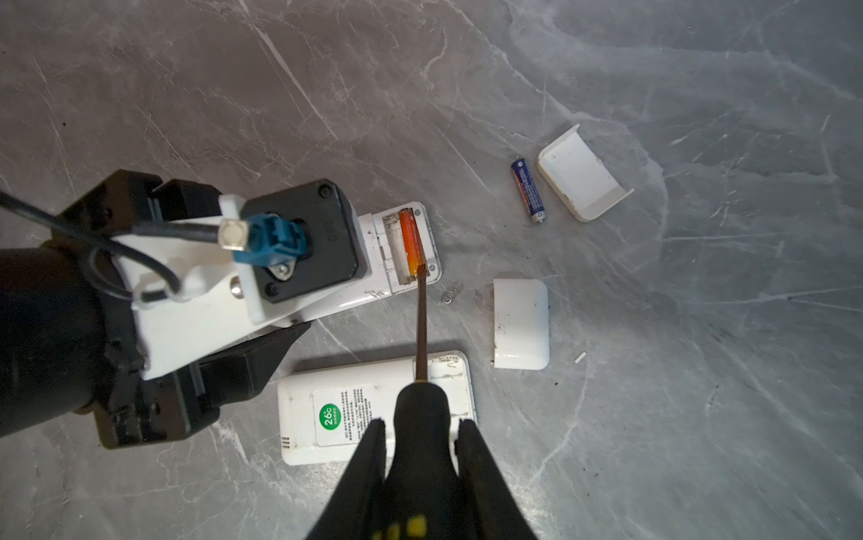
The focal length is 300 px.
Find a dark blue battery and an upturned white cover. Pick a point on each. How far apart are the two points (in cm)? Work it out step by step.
Dark blue battery: pixel (527, 189), depth ≈ 20.5 cm
Upturned white cover: pixel (583, 176), depth ≈ 20.8 cm
Gap across the image ≈ 4.1 cm
Depth gap = 20.8 − 20.5 = 0.3 cm
Total distance = √(gap across the image² + depth gap²) = √(4.1² + 0.3²) = 4.1 cm
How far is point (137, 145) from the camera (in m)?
0.268
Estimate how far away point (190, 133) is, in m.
0.261
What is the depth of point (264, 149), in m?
0.249
